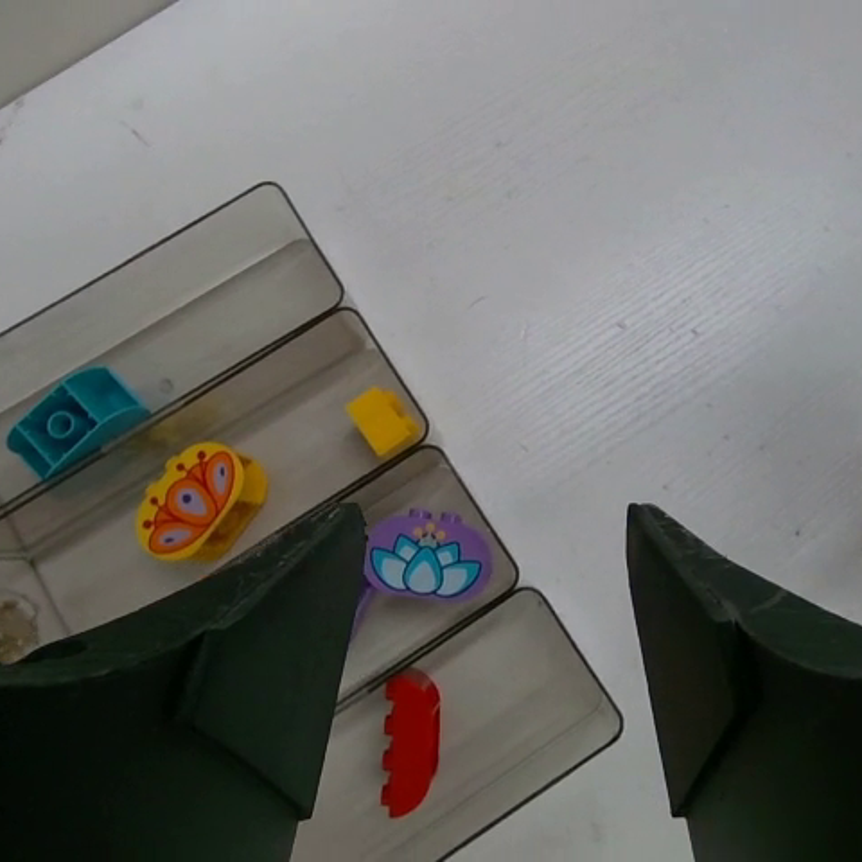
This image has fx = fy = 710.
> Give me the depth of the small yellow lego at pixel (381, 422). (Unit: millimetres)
Depth: 348 millimetres.
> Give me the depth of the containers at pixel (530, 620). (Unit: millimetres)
Depth: 367 millimetres.
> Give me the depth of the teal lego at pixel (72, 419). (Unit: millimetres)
Depth: 343 millimetres.
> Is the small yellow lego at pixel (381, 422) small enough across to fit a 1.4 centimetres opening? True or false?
False.
